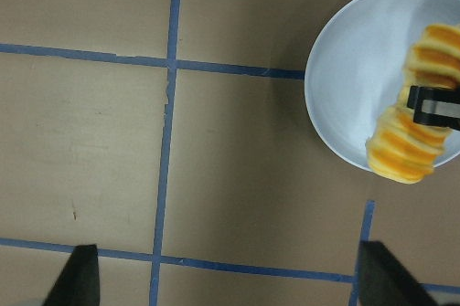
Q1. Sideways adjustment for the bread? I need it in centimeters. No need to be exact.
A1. 20 cm right

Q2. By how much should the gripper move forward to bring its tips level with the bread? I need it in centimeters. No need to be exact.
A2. approximately 20 cm

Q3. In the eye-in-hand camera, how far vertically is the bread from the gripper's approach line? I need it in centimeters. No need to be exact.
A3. 7 cm up

